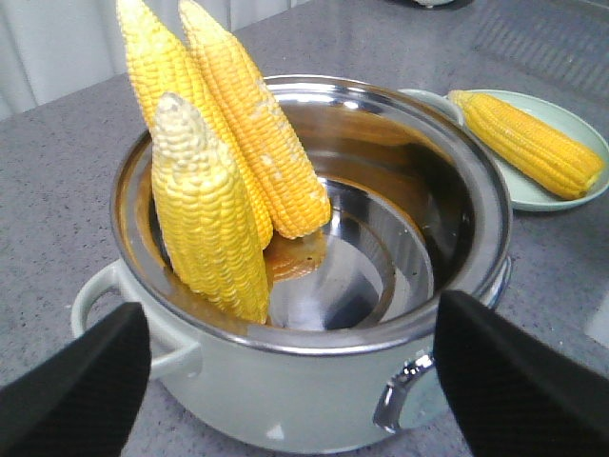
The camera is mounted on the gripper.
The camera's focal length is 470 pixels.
**Question:** Any idea how far point column 144, row 180 is from point column 482, row 307, in centimeters?
**Answer:** 24.0 cm

**Question:** Estimate how far from the lens point column 316, row 414 is. In centimeters, please.
**Answer:** 24.3 cm

**Question:** Tell me the distance from the viewpoint to point column 406, row 88. In centimeters, please.
**Answer:** 63.2 cm

**Question:** Estimate the distance between the camera and point column 275, row 227. In centimeters, please.
**Answer:** 34.2 cm

**Question:** Which is the far one, point column 144, row 180 or point column 205, row 202?
**Answer:** point column 144, row 180

**Question:** Taking 4 cm as the threshold, is point column 20, row 421 beyond it from the camera? Yes or no?
**Answer:** yes

